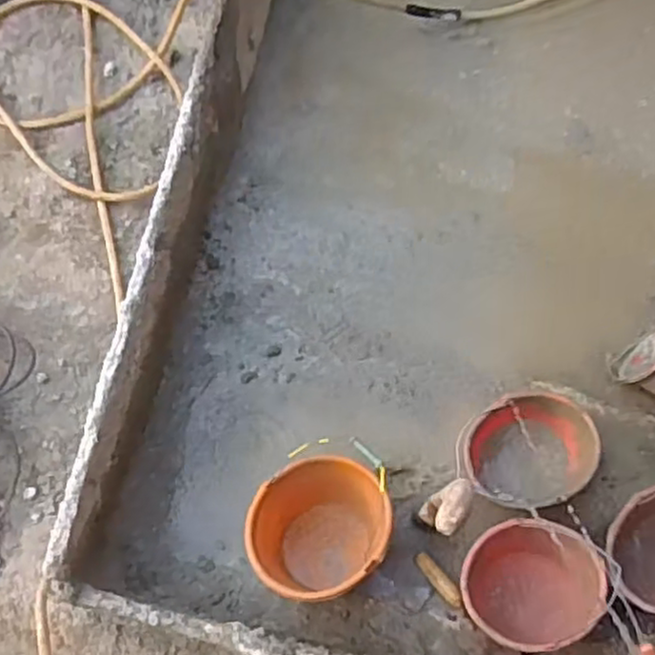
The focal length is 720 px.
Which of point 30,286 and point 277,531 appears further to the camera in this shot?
point 30,286

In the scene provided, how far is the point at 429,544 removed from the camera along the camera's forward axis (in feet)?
4.573

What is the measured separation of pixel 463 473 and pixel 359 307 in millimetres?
484

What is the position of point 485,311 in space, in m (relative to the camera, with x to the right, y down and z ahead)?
(0.359, -0.027, 1.691)

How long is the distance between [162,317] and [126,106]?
0.734 meters

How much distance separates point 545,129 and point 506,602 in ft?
3.809

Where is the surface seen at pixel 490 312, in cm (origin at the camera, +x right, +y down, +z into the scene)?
(37.3, -2.5, 169.3)

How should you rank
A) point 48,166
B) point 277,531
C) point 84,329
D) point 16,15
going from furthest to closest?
point 16,15
point 48,166
point 84,329
point 277,531

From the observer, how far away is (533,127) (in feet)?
6.201

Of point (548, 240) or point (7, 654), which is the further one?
point (548, 240)

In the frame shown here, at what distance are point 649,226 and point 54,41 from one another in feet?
5.350

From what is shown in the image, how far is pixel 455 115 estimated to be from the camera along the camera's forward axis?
1.901m

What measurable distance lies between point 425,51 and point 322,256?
0.600 m

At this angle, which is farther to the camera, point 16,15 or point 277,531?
point 16,15

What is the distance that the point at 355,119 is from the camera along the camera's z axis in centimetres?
189.1

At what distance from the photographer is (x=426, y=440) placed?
1.516 metres

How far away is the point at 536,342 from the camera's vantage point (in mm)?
1659

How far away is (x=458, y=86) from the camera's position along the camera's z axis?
1938 millimetres

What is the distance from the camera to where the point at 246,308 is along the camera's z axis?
5.505 feet

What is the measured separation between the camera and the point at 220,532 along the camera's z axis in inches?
57.25

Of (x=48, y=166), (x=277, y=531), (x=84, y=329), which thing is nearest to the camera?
(x=277, y=531)

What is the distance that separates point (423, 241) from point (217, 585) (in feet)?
3.017

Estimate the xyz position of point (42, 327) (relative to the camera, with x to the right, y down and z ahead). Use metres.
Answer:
(-0.680, 0.006, 1.720)
